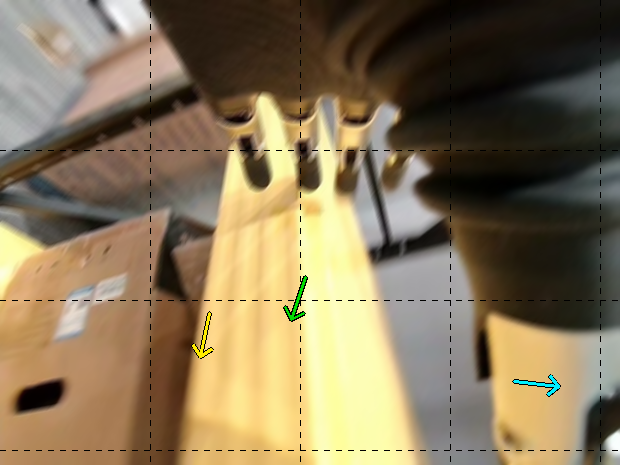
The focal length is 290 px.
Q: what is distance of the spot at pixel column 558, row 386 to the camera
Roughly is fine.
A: approx. 0.06 m
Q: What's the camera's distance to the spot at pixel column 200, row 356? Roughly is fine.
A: approx. 0.10 m
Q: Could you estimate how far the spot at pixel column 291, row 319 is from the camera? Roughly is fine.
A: approx. 0.10 m
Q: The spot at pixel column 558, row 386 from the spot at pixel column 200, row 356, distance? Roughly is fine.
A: approx. 0.10 m
